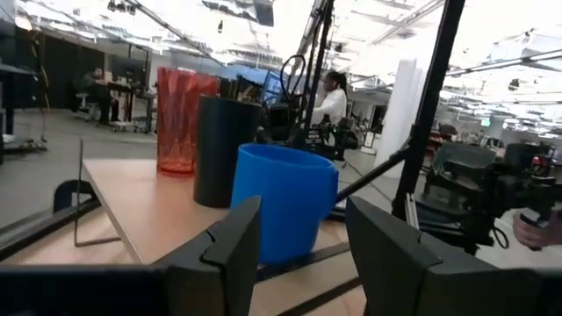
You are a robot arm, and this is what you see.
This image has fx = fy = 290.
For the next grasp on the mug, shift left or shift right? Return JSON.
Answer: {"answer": "left"}
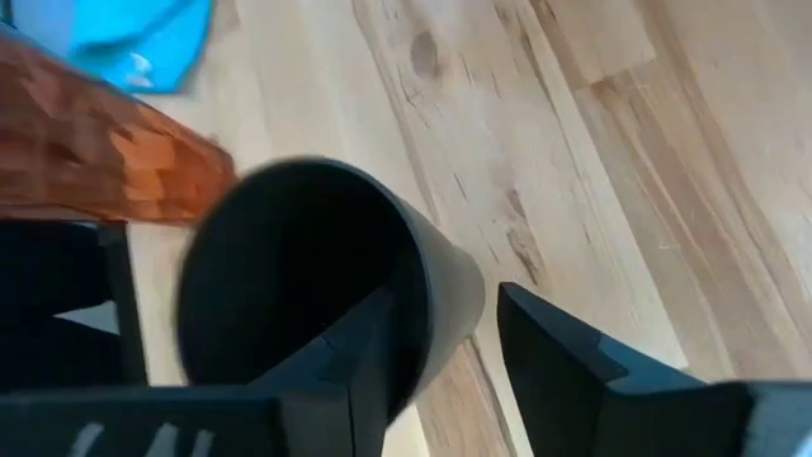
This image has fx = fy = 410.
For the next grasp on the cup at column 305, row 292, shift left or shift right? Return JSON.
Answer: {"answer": "left"}
